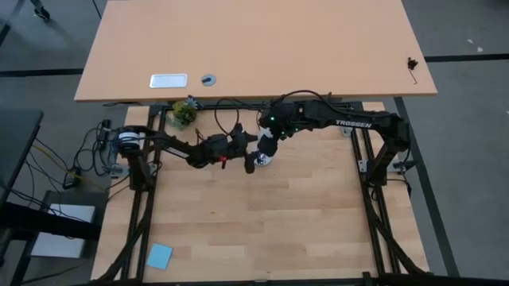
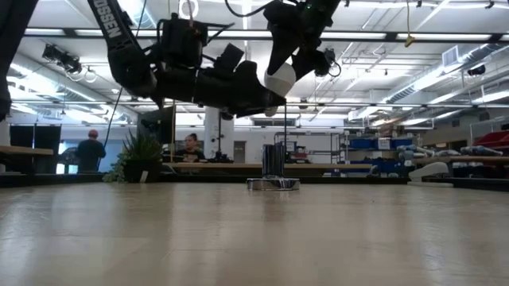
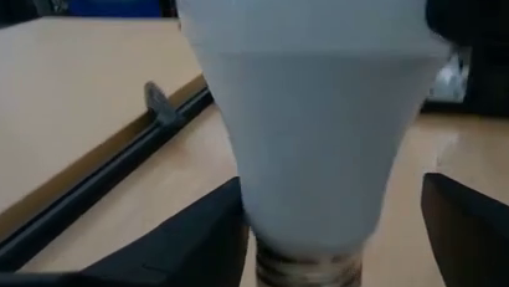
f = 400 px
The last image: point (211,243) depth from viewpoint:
0.076 m
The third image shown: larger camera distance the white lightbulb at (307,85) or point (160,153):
Point (160,153)
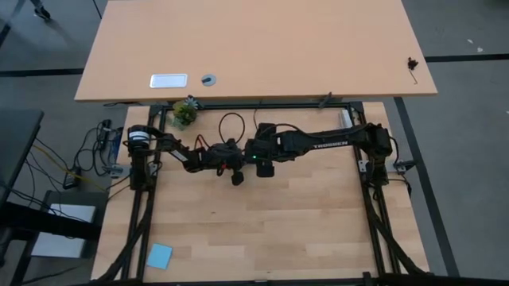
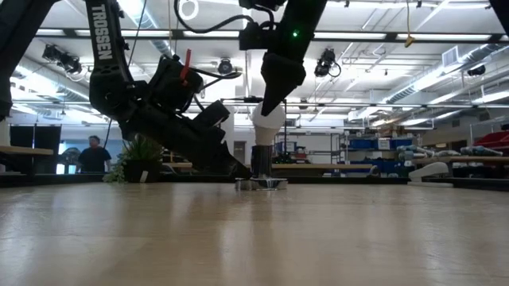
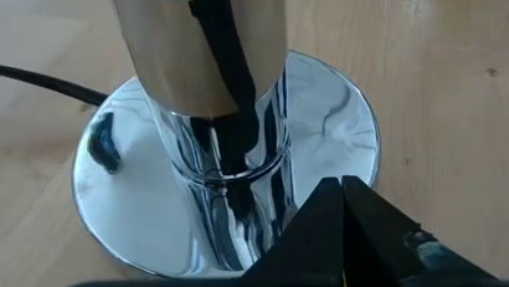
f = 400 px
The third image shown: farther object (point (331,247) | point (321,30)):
Point (331,247)
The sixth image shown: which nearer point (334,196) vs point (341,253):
Point (341,253)
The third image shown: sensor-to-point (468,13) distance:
0.063 m
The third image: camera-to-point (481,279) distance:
0.077 m
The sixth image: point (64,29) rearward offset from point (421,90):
0.054 m
